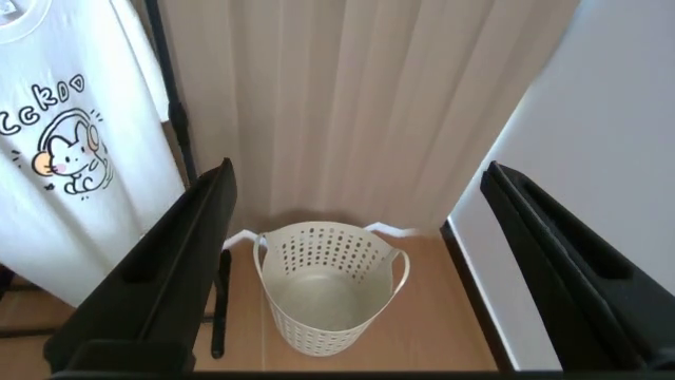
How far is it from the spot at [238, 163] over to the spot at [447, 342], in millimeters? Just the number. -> 961
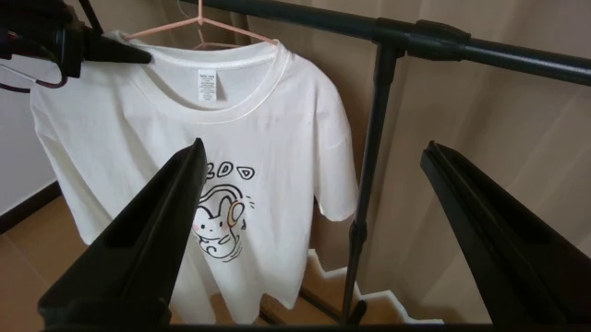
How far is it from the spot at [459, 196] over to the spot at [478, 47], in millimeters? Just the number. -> 210
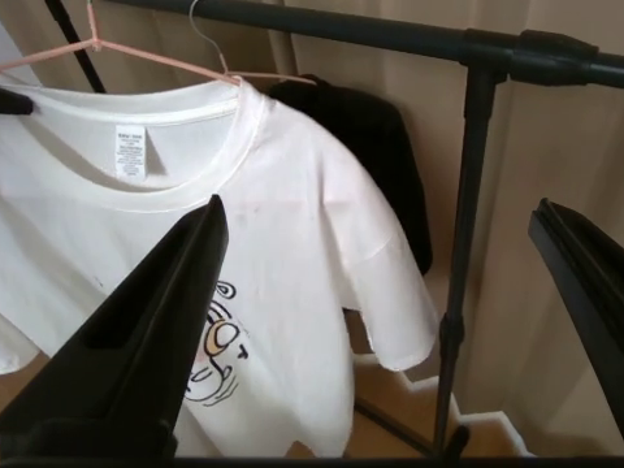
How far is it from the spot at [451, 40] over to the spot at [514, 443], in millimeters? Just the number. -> 1214
